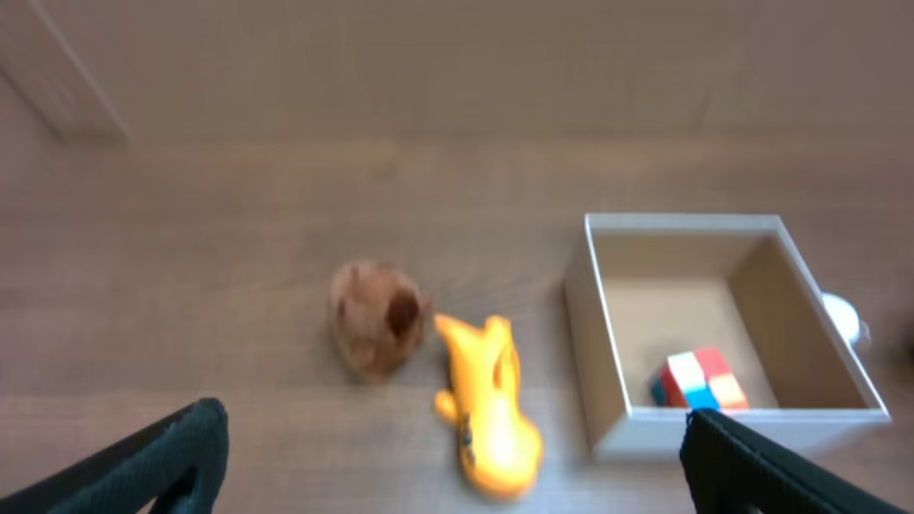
Q1. Which way to the yellow toy near <500, 436> from the tool tip, left or right?
A1. right

Q2. To get my fingers lined up with the brown plush toy near <379, 307>, which way and how far do I move sideways?
A2. 63mm left

Q3. Distance from the end of the fingers to the colour cube, please.
A3. about 363mm

Q4. remaining fingertip advance to the yellow toy near <500, 436>?
A4. about 186mm

